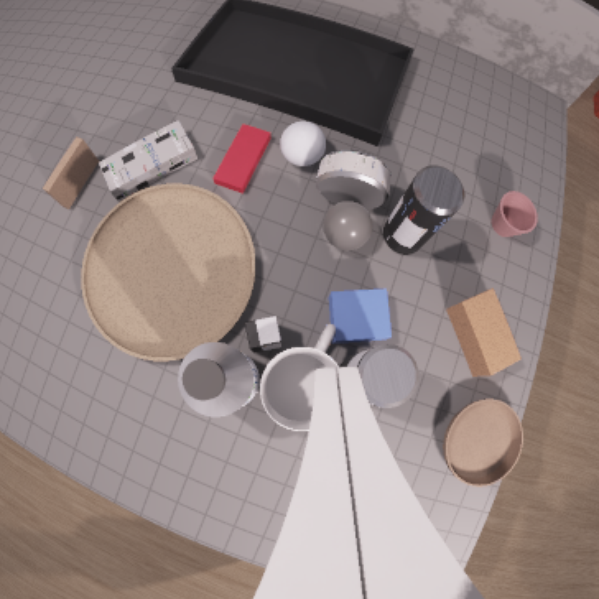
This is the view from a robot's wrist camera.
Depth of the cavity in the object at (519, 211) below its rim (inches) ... 1.7 inches
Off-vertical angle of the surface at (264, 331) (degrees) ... 90 deg
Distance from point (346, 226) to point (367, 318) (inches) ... 4.0 inches
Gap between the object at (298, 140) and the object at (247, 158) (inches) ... 0.8 inches
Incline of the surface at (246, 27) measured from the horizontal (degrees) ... 0 deg
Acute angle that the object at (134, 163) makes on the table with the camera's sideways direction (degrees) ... 30 deg
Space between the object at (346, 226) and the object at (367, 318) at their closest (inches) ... 1.9 inches
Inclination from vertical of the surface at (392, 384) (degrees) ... 90 deg
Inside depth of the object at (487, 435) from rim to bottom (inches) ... 0.7 inches
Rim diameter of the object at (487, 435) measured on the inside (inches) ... 4.0 inches
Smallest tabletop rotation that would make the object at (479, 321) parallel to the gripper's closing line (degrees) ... 71 deg
